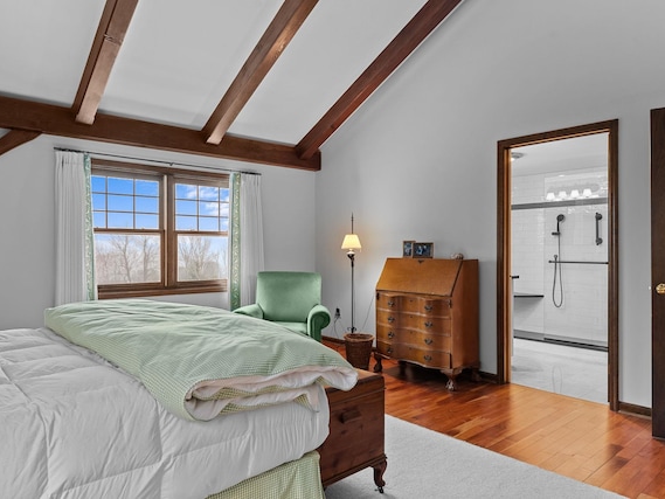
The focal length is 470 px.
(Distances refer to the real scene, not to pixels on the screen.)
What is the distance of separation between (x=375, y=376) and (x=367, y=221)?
11.3 feet

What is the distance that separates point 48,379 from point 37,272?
318cm

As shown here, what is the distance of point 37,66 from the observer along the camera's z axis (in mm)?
3827

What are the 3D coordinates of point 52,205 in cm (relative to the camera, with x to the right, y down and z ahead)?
(-258, -41, 433)

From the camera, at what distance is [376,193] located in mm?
5446

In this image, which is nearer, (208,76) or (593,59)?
(593,59)

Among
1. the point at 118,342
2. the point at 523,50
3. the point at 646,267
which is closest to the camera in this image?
the point at 118,342

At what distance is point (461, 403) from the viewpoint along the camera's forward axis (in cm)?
368

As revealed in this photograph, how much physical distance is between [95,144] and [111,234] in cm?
90

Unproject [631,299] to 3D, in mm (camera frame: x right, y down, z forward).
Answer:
(2195, 369, 3456)

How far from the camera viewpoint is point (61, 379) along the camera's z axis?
158cm

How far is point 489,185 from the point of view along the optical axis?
4342 millimetres

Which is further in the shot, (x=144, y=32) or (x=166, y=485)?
(x=144, y=32)

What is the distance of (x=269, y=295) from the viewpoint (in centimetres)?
511

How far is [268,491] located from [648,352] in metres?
3.01

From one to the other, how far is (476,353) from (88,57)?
422cm

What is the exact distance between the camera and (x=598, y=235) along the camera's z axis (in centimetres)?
609

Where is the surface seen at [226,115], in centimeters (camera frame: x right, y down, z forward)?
(-107, -135, 473)

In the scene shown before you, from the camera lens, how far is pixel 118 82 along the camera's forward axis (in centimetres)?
420

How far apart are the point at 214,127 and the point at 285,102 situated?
0.83 metres

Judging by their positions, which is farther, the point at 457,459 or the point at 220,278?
the point at 220,278

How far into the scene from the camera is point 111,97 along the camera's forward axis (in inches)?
172

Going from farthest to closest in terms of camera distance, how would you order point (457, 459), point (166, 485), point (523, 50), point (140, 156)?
1. point (140, 156)
2. point (523, 50)
3. point (457, 459)
4. point (166, 485)
